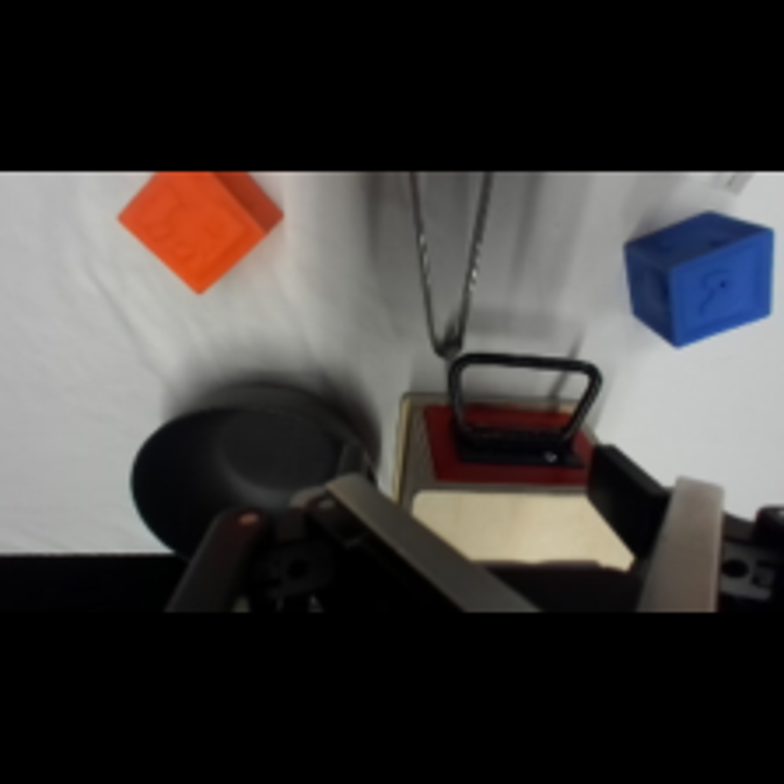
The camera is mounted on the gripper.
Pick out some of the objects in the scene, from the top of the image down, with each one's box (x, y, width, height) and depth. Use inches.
1. orange block: [119, 172, 165, 122]; 8.9 in
2. metal tongs: [410, 172, 84, 188]; 12.4 in
3. blue block: [626, 214, 148, 132]; 9.8 in
4. black bowl: [133, 385, 238, 171]; 14.2 in

